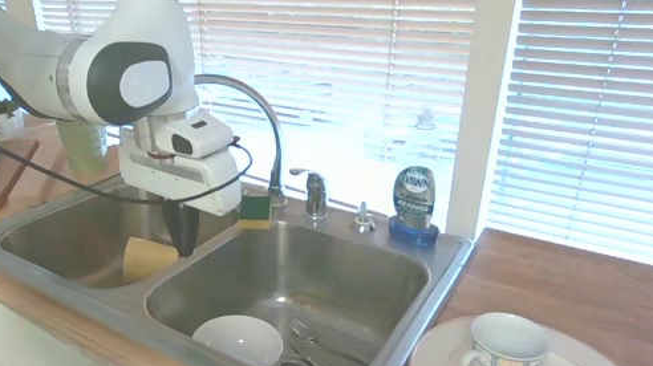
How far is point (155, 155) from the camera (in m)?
0.659
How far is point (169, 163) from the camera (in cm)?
67.2
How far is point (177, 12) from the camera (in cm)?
58.2
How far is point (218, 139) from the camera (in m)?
0.620
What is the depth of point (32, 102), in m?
0.578
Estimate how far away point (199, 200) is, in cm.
65.8
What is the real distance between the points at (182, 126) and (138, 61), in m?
0.113
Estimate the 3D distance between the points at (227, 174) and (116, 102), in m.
0.164
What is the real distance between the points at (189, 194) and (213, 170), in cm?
6.6
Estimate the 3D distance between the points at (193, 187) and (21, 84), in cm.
22.3
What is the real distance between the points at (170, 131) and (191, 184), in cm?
7.5
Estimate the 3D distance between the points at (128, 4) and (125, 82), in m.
0.101
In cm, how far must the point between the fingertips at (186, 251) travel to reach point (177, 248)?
1.5
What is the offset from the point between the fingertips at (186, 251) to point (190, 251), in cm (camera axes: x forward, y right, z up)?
-1.7, 0.8, 0.1
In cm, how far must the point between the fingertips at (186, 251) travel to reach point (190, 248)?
2.2
